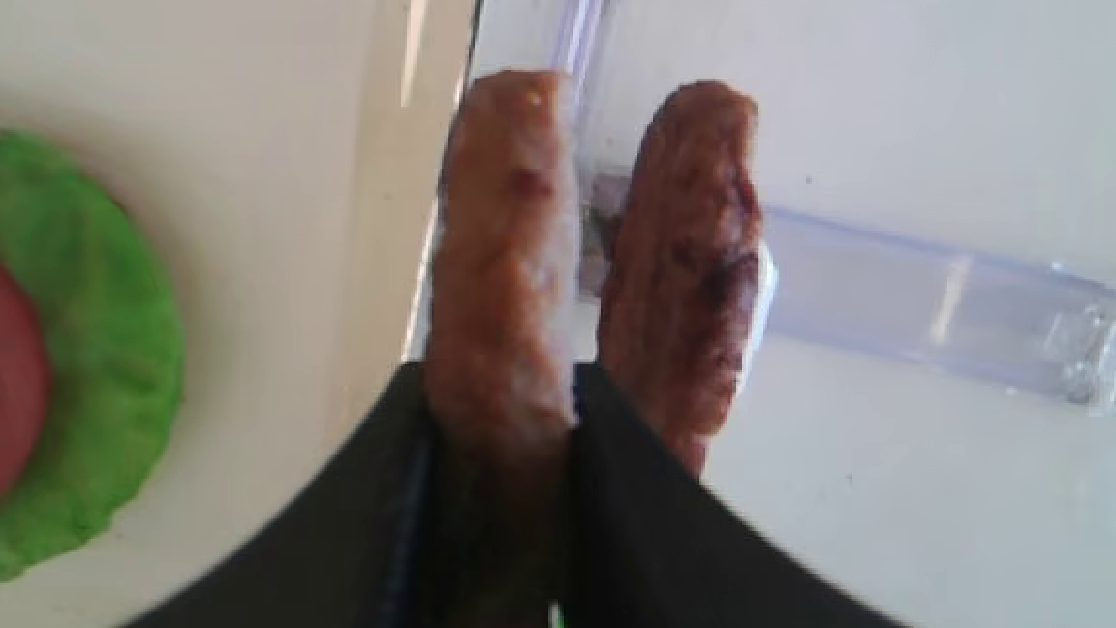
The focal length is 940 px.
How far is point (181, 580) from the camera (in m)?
0.282
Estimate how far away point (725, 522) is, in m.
0.081
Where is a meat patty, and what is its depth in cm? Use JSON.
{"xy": [498, 363], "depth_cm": 9.7}
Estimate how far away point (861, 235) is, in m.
0.253
